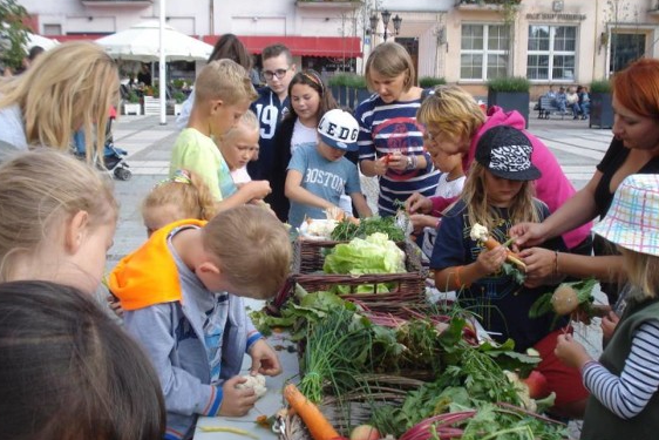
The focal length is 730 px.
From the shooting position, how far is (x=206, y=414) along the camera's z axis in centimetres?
205

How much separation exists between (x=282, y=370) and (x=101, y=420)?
147 cm

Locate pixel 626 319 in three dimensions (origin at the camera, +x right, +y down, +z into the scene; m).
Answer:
(0.79, 0.27, 1.94)

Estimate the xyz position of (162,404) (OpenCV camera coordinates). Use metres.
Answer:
(-0.24, 0.27, 1.06)

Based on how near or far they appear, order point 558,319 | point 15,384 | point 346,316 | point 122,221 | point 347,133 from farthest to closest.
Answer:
point 122,221, point 347,133, point 558,319, point 346,316, point 15,384

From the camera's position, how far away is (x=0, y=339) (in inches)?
36.3

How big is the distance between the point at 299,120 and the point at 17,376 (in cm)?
373

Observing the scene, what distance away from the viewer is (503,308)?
2.80 m

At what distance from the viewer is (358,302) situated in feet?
7.73

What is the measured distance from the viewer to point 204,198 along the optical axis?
3.00m

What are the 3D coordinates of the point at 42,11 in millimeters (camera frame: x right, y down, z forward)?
(-12713, -9257, 32691)

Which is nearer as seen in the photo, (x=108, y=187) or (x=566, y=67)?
(x=108, y=187)

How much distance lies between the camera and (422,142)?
4158 mm

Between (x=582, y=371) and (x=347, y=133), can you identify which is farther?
(x=347, y=133)

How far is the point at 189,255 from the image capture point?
6.81ft

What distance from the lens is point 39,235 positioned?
5.69ft

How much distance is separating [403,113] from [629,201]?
233cm

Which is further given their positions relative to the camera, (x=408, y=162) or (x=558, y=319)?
(x=408, y=162)

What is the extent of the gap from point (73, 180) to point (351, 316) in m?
0.85

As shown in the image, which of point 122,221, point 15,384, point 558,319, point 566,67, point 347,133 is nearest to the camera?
point 15,384

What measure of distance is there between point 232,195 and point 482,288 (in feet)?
3.88

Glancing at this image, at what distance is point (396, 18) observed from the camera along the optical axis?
25.4 metres

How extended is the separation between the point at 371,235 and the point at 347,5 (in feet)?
102
